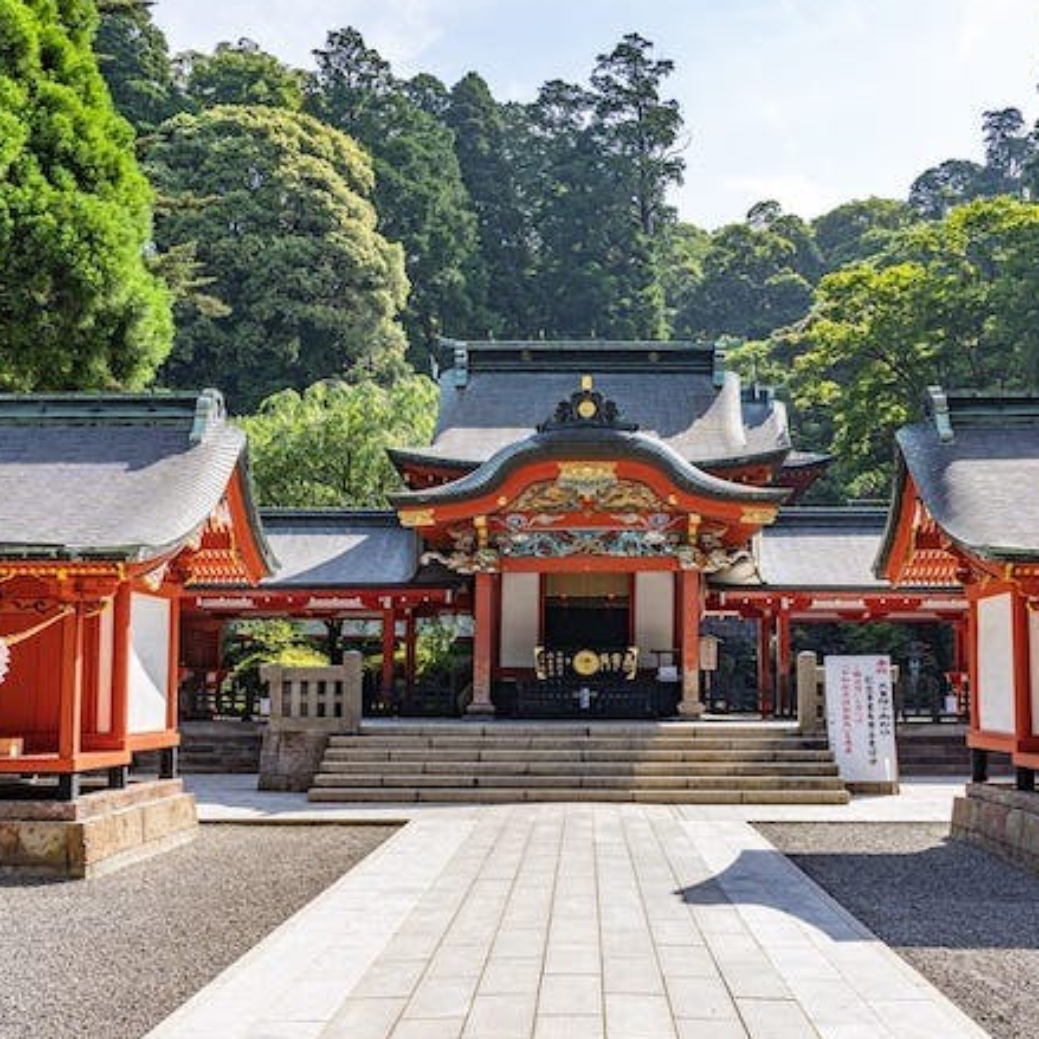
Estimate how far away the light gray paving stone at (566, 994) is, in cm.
578.1
